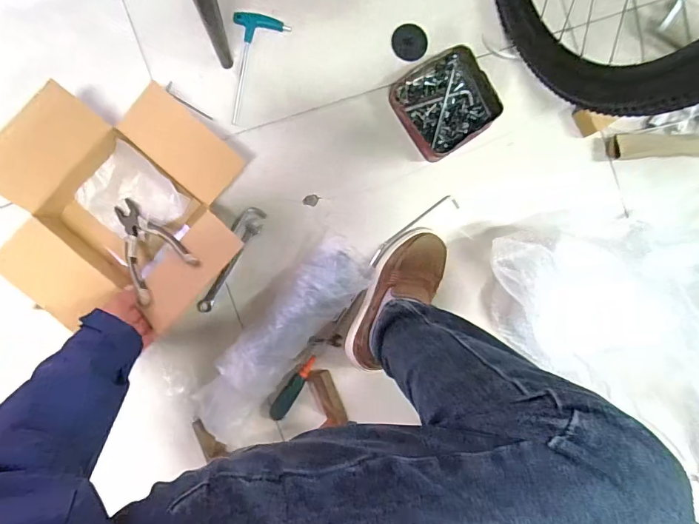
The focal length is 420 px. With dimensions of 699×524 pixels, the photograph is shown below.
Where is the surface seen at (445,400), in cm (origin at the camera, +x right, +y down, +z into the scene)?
(8.6, 12.3, 37.1)

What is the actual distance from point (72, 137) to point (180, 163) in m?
0.154

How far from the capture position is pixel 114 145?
0.678 metres

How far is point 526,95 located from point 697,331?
480 mm

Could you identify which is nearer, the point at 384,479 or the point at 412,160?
the point at 384,479

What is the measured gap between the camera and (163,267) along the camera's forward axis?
656 mm

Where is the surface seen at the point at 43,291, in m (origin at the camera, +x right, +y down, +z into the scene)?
(-0.493, 0.048, 0.668)

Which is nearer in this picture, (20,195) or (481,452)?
(481,452)

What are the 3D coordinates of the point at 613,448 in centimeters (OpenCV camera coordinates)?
(17.1, 12.1, 26.9)

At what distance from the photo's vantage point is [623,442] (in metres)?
0.271

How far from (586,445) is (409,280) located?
45.1cm

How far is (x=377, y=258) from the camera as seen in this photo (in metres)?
0.769

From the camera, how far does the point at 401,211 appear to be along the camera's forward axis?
76.7cm

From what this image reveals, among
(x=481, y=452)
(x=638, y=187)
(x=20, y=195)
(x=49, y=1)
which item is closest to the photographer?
(x=481, y=452)

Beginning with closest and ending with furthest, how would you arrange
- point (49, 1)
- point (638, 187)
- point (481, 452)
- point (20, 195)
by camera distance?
1. point (481, 452)
2. point (20, 195)
3. point (49, 1)
4. point (638, 187)

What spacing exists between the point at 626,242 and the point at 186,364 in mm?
744

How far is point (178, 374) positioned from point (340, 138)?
510mm

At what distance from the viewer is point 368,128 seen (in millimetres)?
748

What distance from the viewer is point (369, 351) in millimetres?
655

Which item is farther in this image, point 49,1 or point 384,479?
point 49,1

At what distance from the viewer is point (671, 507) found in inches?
9.79

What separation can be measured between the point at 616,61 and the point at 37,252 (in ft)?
2.939

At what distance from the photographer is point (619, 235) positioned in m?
0.639
